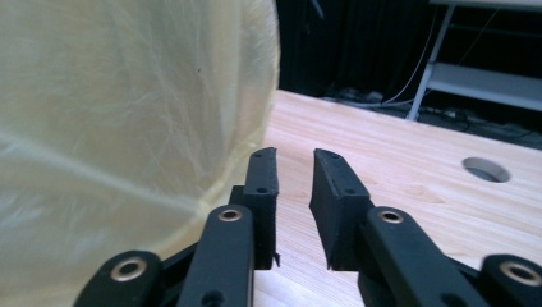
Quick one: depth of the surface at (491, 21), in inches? 54.3 inches.
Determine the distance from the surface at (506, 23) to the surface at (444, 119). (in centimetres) 57.8 centimetres
